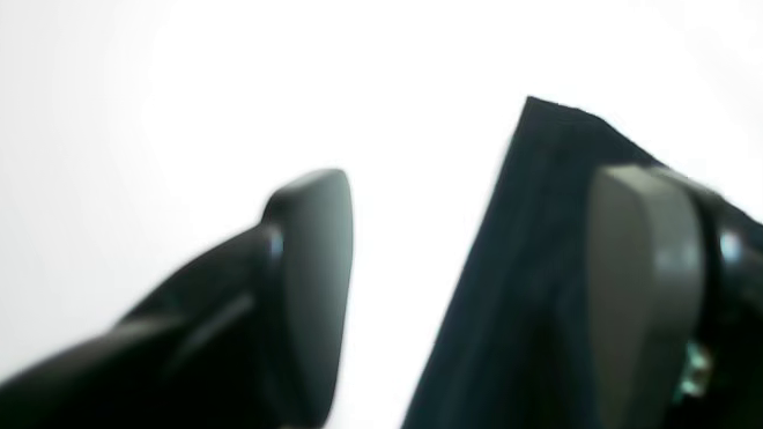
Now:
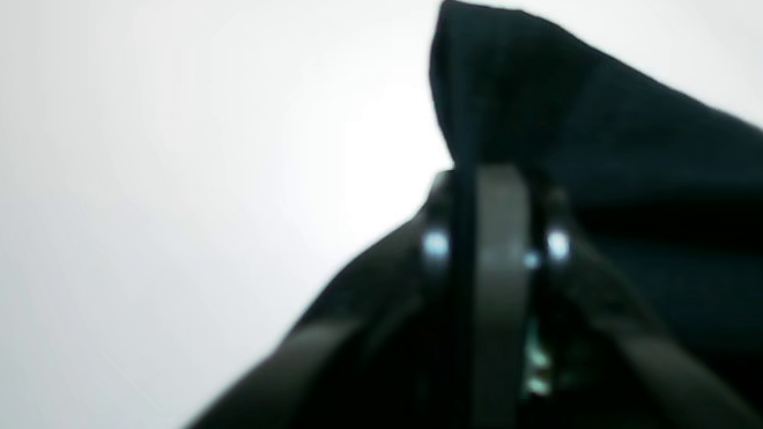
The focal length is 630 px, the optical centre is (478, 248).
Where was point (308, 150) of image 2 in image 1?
[366, 311]
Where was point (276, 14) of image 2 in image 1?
[338, 135]
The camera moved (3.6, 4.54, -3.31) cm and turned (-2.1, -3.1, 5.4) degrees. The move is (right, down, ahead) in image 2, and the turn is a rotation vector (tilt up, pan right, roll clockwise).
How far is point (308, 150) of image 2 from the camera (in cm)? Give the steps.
Same point in image 1: (366, 311)
Lens distortion: small
Corrected for the turn = (366, 311) rotated by (2.1, 3.1, -5.4) degrees = (406, 296)
Shift in y = 296 - 150 = 146 px
Pixels from centre = 296 - 248 = 48 px
Depth = (focal length × move down - pixels from centre × move ahead) / shift = (630 × 4.54 - 48 × (-3.31)) / 146 = (2860.2 - (-158.88)) / 146 = 3019.08 / 146 = 20.7 cm
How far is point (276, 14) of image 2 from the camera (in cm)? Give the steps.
Same point in image 1: (338, 135)
Lens distortion: small
Corrected for the turn = (338, 135) rotated by (2.1, 3.1, -5.4) degrees = (361, 124)
Shift in y = 124 - 14 = 110 px
Pixels from centre = 124 - 248 = -124 px
Depth = (focal length × move down - pixels from centre × move ahead) / shift = (630 × 4.54 - (-124) × (-3.31)) / 110 = (2860.2 - 410.44) / 110 = 2449.76 / 110 = 22.3 cm
